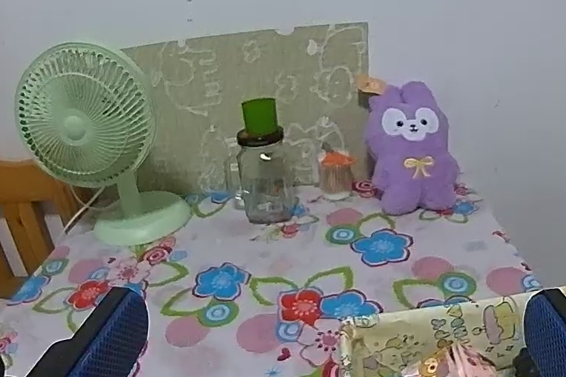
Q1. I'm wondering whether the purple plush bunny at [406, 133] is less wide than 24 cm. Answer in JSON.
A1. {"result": true}

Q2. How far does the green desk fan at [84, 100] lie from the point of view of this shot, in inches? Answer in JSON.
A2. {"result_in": 21}

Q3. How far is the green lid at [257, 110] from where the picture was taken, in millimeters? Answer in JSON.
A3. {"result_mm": 662}

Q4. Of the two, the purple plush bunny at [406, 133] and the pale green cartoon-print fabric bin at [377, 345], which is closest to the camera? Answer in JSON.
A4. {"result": "pale green cartoon-print fabric bin"}

